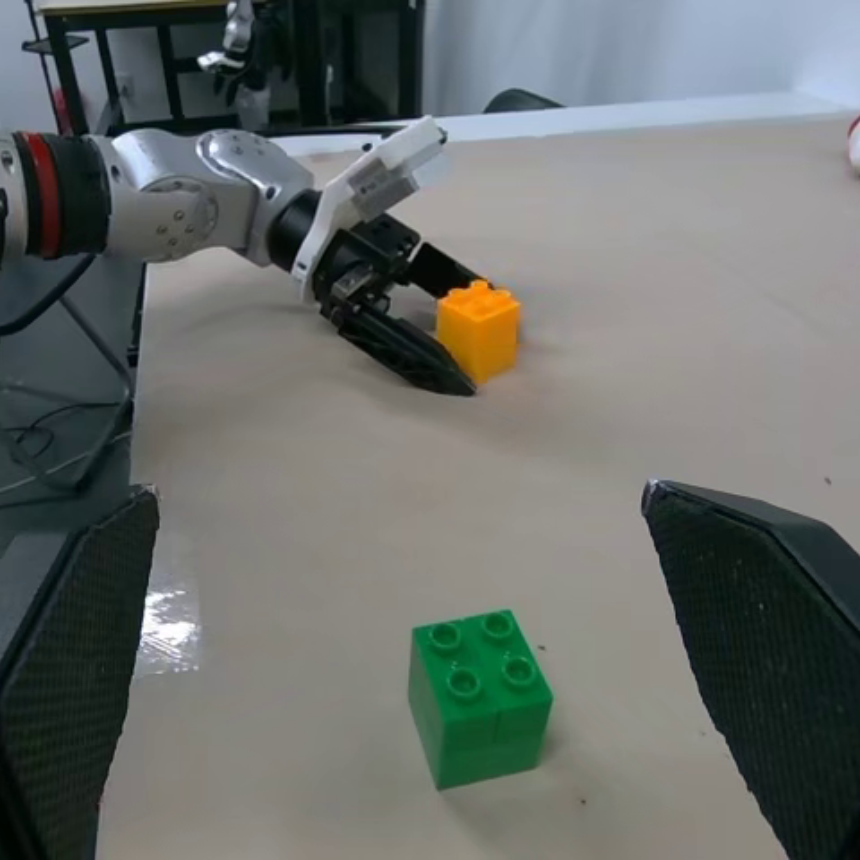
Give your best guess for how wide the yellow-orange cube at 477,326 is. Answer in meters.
Somewhere near 0.040 meters.
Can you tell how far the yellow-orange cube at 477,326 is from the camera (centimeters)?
Roughly 35.2 centimeters.
